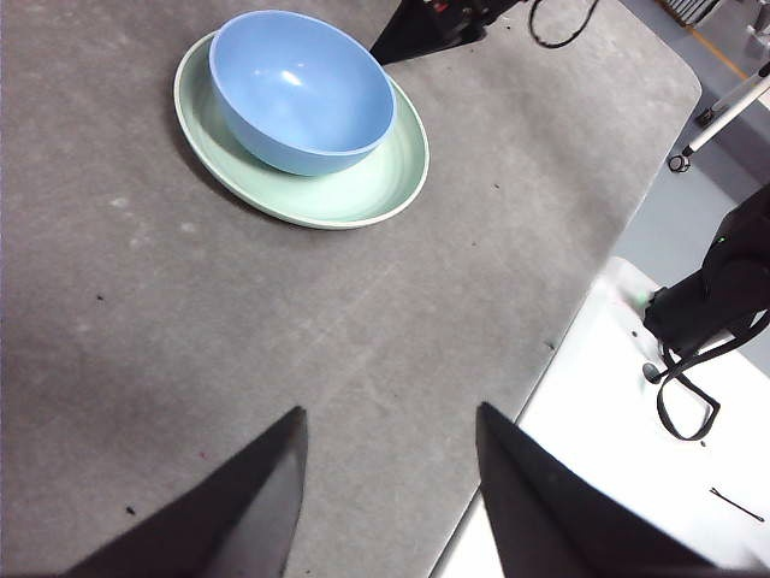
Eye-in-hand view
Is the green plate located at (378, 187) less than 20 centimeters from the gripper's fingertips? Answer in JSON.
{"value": false}

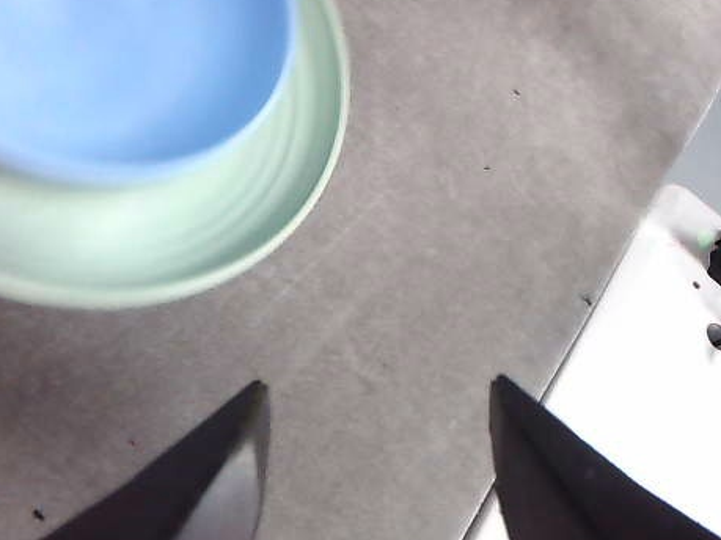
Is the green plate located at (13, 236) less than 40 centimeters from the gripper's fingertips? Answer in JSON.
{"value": true}

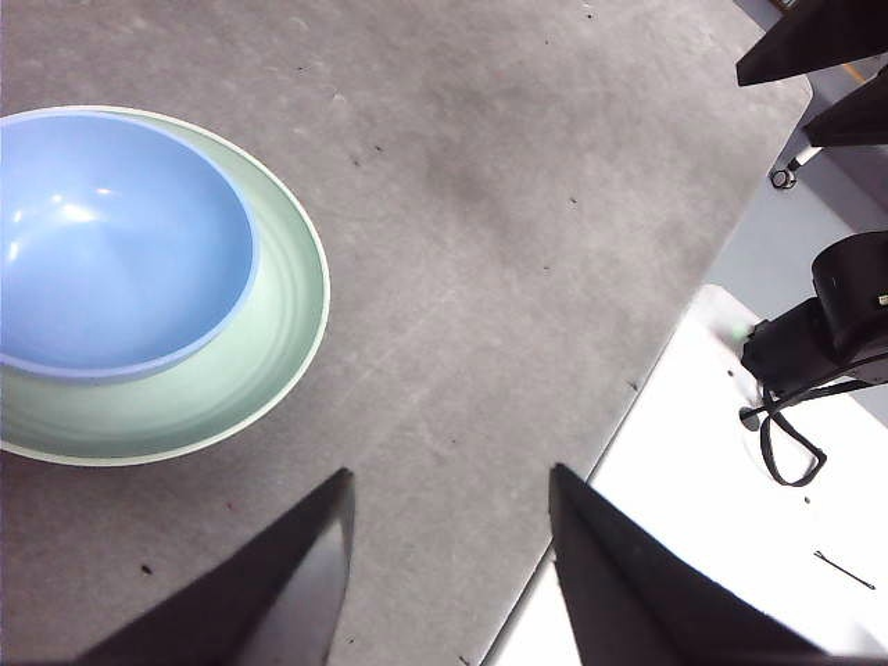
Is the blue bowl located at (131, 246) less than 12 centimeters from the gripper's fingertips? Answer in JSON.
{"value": false}

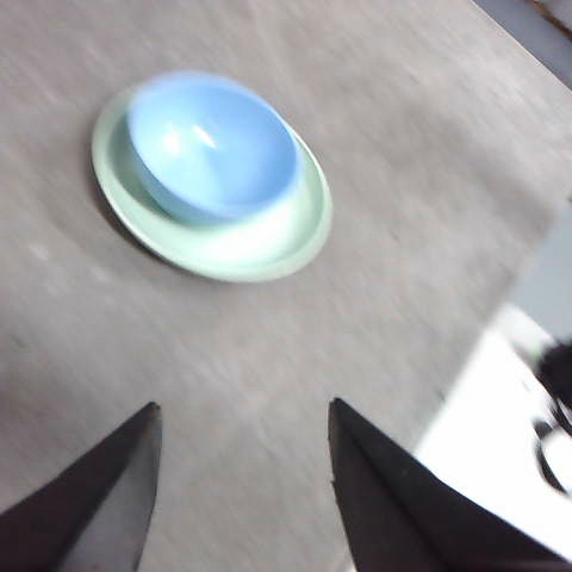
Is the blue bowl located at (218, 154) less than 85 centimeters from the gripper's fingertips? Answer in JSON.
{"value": true}

